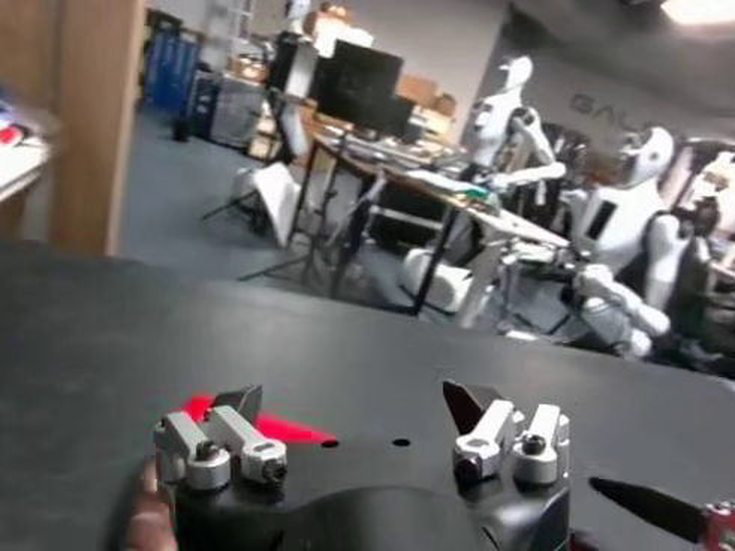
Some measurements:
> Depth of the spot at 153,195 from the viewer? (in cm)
333.5 centimeters.
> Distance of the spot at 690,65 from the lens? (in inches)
223.0 inches.
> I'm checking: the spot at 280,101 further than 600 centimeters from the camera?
No.
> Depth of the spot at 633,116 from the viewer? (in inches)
237.3 inches.
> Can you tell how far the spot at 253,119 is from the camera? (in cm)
563.9 centimeters.
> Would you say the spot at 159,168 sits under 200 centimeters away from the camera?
No.
